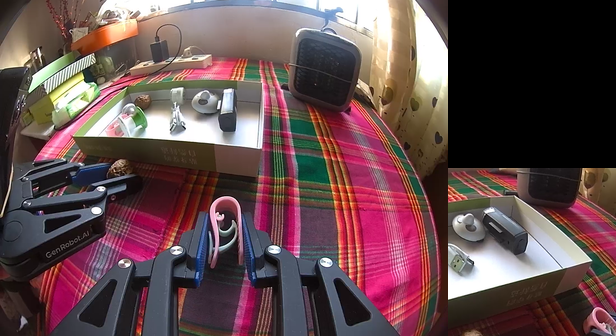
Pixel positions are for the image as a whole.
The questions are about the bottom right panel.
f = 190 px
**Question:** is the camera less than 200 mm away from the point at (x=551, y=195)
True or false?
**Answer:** false

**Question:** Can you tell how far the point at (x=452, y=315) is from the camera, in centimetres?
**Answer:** ~10.7 cm

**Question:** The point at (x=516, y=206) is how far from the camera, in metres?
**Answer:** ~0.257 m

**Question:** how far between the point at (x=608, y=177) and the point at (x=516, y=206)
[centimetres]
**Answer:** ~69.7 cm

